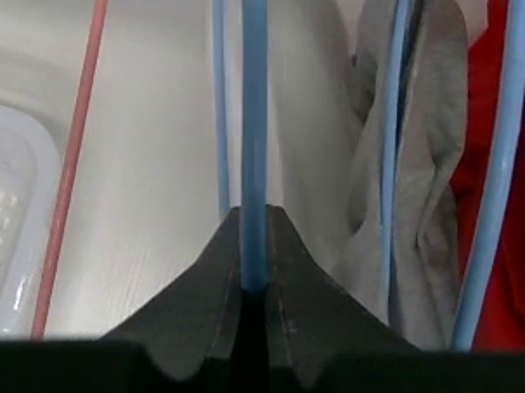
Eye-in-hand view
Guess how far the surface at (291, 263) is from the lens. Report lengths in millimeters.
Its depth is about 109 mm.
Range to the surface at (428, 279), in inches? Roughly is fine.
The camera is 16 in from the surface at (428, 279).
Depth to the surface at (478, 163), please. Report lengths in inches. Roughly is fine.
16 in, roughly.
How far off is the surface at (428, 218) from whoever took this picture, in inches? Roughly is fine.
It's 15 in away.
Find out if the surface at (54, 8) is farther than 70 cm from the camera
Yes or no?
no
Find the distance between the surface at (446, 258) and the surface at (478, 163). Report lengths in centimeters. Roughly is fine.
The distance is about 6 cm.
